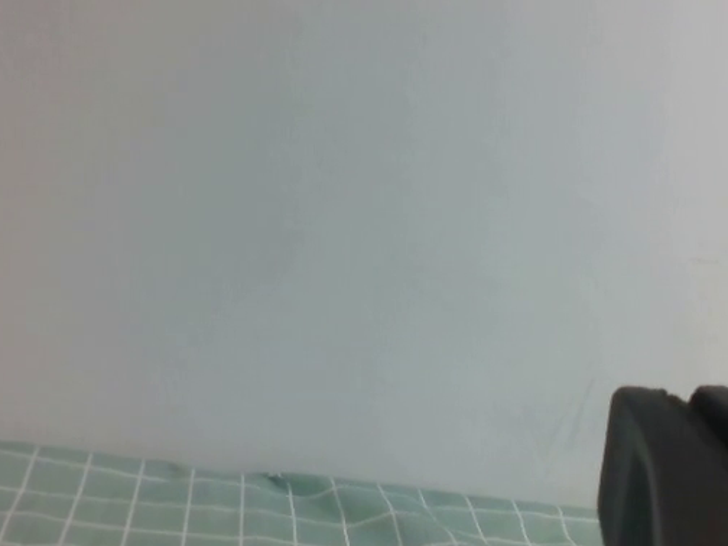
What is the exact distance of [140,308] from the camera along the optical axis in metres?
0.75

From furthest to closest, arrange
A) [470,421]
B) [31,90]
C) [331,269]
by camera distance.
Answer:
[470,421]
[331,269]
[31,90]

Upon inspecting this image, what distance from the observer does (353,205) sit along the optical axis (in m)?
0.74

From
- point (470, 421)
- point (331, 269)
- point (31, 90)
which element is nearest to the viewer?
point (31, 90)

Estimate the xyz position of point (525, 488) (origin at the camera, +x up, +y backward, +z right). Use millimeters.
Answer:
(-215, -882, 160)

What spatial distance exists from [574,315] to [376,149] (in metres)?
0.25

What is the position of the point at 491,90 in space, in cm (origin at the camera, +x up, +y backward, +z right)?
(14.9, -71.5, 10.4)

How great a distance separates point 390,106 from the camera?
0.71 meters

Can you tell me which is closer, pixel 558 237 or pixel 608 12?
pixel 608 12

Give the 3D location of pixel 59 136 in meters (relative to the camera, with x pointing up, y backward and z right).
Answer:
(0.108, -0.686, -0.239)

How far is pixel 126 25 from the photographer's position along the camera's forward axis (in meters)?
0.66

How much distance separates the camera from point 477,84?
0.71 meters

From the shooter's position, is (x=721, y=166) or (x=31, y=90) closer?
(x=31, y=90)

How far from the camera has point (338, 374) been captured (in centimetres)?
80.5

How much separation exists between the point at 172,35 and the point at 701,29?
1.384 ft

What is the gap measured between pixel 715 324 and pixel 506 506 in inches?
10.39

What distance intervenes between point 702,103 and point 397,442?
1.335 feet

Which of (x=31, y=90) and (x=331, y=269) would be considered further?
(x=331, y=269)

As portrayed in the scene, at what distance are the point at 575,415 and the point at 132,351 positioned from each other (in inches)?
16.68

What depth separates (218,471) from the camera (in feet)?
2.72

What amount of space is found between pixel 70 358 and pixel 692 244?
0.56 m

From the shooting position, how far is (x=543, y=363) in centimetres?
82.9

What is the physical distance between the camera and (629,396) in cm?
11.3
